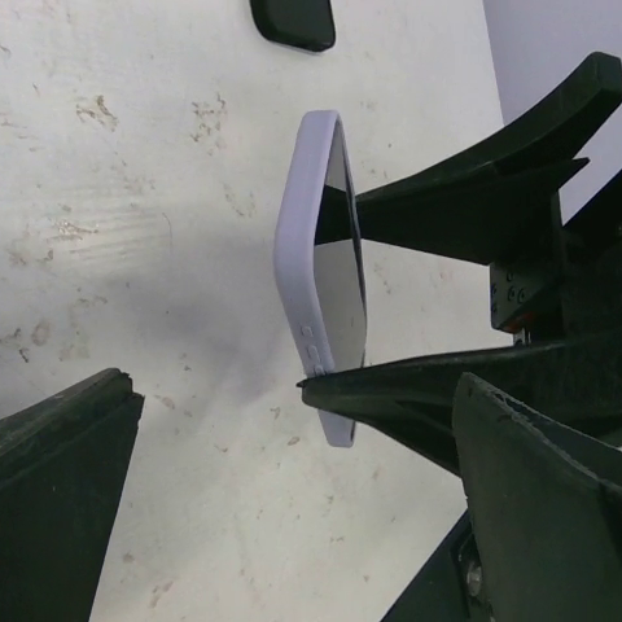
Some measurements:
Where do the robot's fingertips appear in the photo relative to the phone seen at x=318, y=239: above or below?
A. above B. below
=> B
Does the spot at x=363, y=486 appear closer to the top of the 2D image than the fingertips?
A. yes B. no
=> B
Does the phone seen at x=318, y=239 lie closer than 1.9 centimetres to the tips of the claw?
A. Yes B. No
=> B
